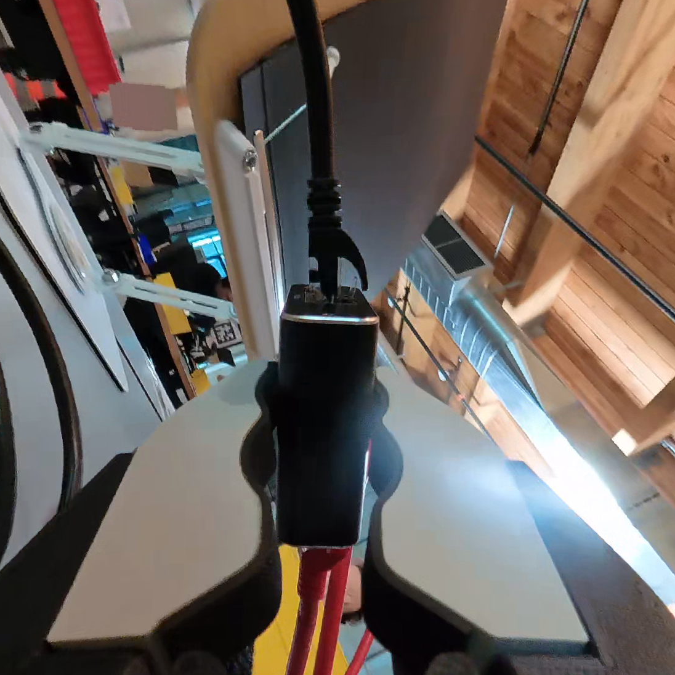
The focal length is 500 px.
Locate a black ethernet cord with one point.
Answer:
(303, 22)

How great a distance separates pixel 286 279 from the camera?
1.406 feet

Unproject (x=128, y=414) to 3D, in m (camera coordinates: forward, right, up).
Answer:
(0.422, -0.182, -0.071)

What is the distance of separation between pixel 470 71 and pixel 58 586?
0.628 m

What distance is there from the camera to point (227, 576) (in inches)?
2.60

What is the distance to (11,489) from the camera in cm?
13.3

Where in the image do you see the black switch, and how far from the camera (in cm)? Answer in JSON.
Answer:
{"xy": [326, 425], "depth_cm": 11.3}

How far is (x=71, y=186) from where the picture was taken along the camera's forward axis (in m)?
4.562

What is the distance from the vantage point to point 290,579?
0.513m

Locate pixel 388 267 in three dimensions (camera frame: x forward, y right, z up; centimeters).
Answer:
(58.9, 5.8, 7.3)

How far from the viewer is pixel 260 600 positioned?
6.7cm

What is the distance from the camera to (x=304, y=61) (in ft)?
0.357

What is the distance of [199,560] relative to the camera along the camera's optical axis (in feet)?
0.225
